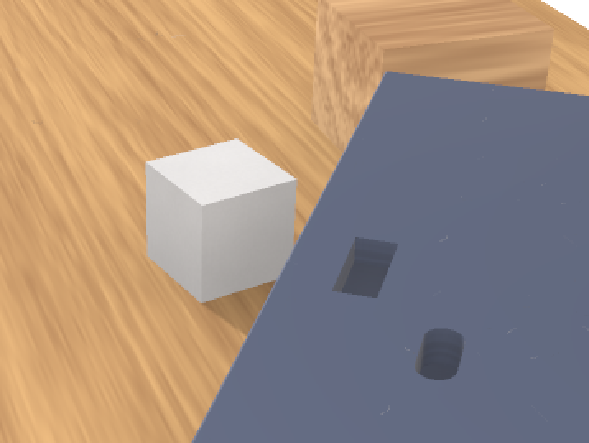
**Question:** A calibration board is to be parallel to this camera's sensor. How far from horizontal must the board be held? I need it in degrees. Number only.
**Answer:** 62

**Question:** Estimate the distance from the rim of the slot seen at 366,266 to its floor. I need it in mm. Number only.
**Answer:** 6

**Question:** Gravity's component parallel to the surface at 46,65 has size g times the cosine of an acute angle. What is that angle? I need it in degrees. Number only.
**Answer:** 90

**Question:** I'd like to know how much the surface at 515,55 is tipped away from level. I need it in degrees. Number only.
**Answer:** 90

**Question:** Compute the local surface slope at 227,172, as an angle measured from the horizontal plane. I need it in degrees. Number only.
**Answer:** 0

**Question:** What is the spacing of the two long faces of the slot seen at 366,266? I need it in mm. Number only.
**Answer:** 8

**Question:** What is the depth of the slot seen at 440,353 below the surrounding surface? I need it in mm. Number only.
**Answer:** 7

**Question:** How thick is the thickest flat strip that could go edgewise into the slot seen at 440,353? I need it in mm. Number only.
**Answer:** 7

